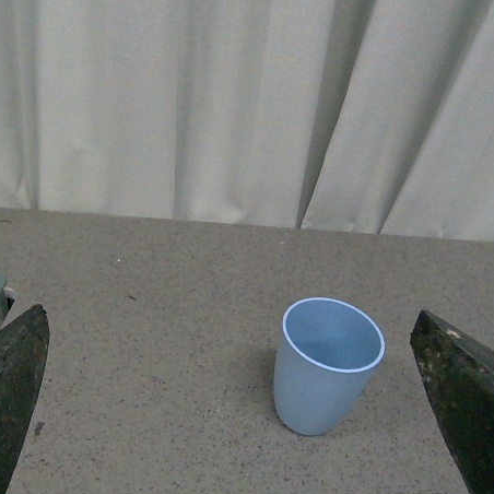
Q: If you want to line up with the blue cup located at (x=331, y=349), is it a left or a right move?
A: right
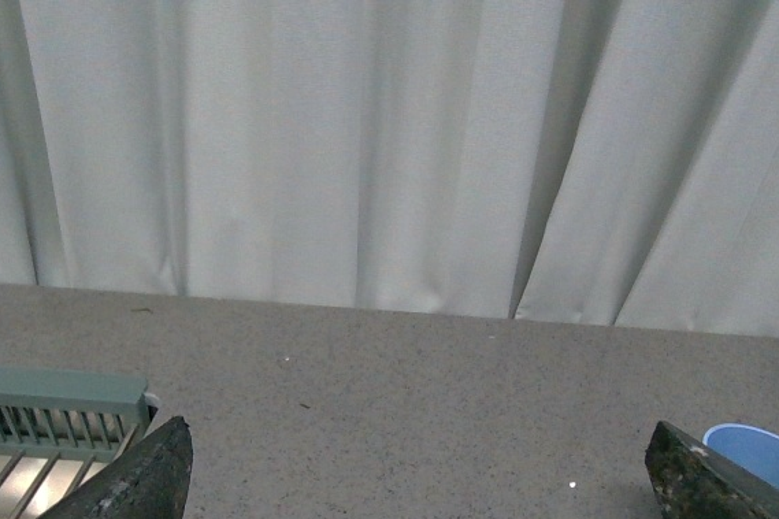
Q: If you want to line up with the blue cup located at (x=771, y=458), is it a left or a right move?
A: right
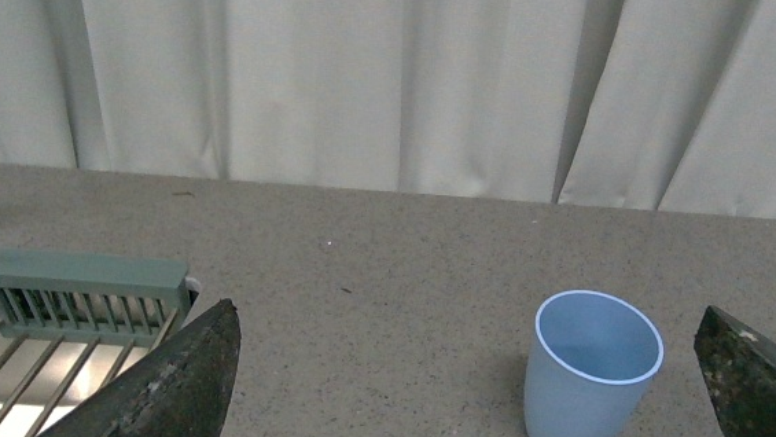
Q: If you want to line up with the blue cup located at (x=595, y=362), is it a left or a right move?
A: right
